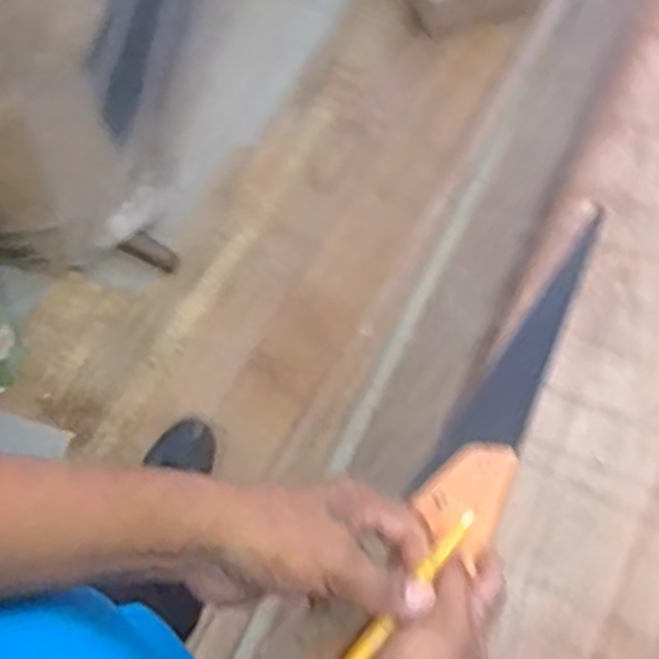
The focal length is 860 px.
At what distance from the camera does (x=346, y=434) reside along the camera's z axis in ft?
5.074

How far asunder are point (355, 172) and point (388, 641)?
50.19 inches

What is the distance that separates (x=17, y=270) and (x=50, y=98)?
20.67 inches

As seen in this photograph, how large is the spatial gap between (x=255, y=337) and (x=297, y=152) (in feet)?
1.293

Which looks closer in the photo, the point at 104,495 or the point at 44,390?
the point at 104,495

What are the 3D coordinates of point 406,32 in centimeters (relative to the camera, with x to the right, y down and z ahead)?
(15.8, -60.4, 169.4)

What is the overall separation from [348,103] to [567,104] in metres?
0.446

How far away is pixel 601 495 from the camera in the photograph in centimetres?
122.1

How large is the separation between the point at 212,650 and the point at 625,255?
2.965ft

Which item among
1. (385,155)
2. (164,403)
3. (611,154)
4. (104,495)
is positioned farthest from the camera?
(385,155)

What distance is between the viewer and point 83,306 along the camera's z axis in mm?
1588

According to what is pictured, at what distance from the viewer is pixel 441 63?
1.696 m

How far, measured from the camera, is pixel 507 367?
650mm

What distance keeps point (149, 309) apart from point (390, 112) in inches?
24.41

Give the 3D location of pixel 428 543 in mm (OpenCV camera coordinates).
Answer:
(54, 116, 489)

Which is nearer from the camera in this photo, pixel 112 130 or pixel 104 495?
pixel 104 495

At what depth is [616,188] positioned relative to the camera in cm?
131.5

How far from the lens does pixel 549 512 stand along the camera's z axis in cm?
122.7

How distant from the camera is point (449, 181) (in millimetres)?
1630

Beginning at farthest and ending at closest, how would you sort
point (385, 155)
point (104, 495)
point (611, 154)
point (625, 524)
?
point (385, 155)
point (611, 154)
point (625, 524)
point (104, 495)

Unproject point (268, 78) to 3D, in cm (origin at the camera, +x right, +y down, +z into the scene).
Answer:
(-12.4, -51.0, 169.9)

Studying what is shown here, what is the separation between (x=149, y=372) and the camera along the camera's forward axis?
1533 millimetres

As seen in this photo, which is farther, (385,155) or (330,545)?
(385,155)
